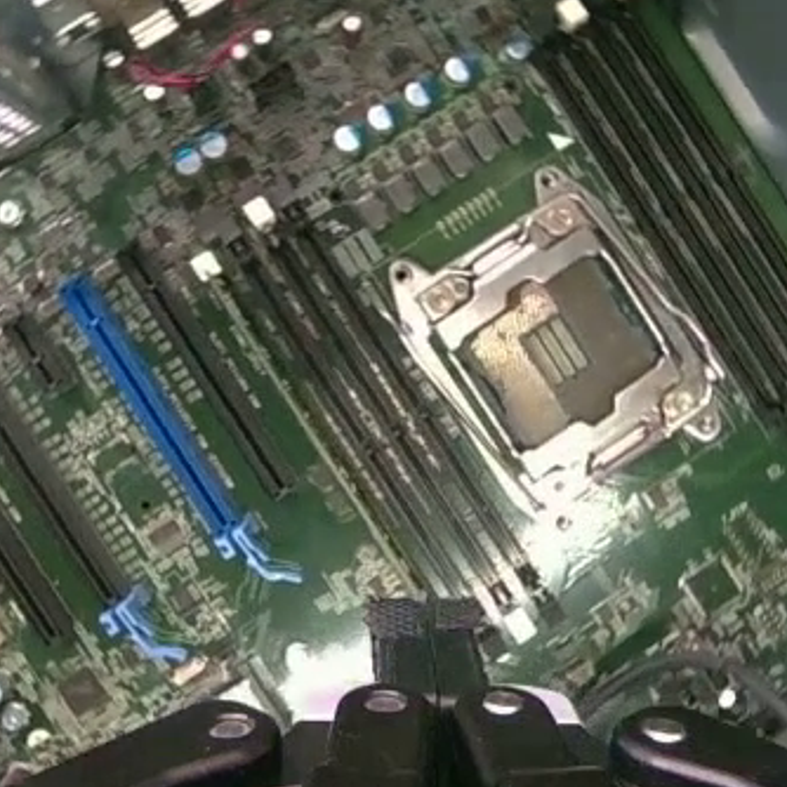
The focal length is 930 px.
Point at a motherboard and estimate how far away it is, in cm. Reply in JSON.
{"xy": [439, 300], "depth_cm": 29.4}
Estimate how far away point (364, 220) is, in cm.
29.3
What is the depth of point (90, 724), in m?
0.289
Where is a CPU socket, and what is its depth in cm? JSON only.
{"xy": [564, 356], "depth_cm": 30.0}
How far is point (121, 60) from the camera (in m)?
0.283
